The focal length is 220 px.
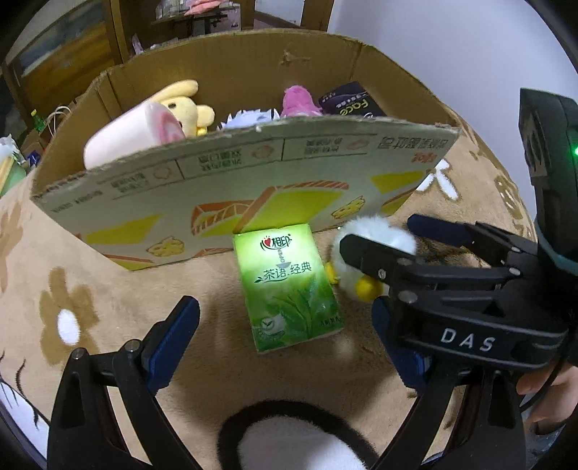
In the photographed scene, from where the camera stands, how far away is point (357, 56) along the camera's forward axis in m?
0.16

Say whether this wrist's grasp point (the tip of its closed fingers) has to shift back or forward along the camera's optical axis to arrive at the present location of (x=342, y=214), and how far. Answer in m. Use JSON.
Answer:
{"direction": "forward", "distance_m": 0.027}

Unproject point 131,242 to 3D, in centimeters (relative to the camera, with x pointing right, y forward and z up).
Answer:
(-9.2, 11.0, -0.4)

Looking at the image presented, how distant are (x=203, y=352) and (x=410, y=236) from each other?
0.529 ft

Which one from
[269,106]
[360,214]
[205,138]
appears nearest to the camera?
[205,138]

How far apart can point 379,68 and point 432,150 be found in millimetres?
108

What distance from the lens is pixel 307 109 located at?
0.17 metres

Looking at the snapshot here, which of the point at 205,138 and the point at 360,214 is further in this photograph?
the point at 360,214

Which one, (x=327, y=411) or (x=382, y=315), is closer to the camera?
(x=382, y=315)

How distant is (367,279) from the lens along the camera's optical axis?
0.12 m

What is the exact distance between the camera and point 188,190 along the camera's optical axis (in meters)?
0.09

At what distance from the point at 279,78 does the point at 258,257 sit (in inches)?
6.66

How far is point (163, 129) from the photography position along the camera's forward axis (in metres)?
0.09

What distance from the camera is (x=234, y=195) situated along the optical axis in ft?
0.33

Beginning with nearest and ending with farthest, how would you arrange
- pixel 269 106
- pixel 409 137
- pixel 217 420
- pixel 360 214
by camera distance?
pixel 409 137 → pixel 217 420 → pixel 360 214 → pixel 269 106

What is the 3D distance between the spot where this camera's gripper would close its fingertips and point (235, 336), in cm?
4.8

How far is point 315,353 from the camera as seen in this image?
13.8cm

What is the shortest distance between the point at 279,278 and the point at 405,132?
4.04 inches

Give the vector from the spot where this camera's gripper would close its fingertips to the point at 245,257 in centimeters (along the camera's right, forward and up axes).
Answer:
(-2.4, 0.1, 2.2)

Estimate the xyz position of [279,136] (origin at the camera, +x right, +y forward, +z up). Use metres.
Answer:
(-0.003, 0.075, 0.036)

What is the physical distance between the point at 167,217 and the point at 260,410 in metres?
0.14

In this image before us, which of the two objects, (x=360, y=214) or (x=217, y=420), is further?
(x=360, y=214)

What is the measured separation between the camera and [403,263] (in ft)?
0.28

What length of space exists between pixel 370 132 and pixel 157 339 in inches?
4.75

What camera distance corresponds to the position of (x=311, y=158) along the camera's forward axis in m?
0.09

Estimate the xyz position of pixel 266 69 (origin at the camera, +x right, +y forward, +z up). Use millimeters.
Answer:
(-18, 163, 153)

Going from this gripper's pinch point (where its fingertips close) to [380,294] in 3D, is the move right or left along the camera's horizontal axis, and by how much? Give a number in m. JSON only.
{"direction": "right", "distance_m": 0.052}
